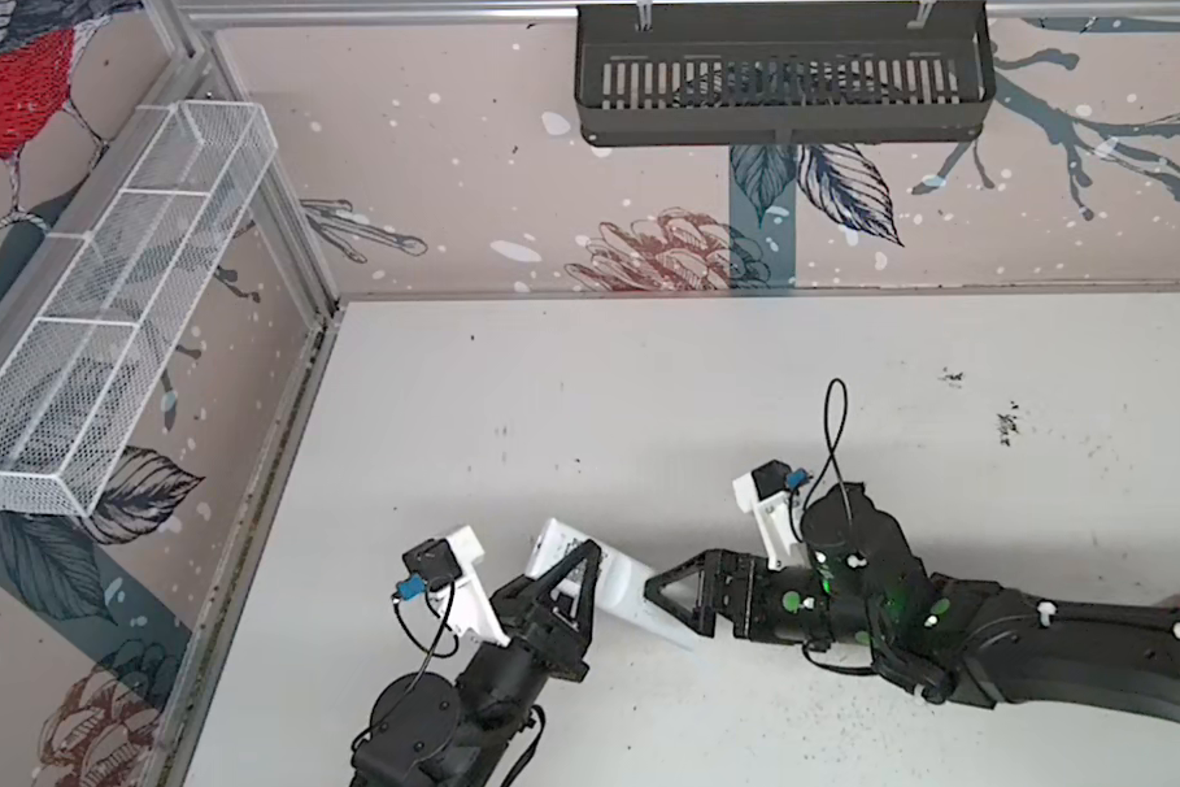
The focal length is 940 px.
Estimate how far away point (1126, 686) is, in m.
0.54
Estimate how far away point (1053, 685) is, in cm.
59.0
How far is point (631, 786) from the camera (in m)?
0.86
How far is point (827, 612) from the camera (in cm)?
73.0
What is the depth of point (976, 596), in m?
0.66
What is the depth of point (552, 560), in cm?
73.8
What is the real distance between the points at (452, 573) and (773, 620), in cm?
24.9
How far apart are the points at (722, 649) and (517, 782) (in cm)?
28.9
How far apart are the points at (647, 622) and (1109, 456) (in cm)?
59.3
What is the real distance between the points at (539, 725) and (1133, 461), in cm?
72.7
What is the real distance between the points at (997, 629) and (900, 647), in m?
0.08
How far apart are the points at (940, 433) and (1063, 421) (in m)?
0.15
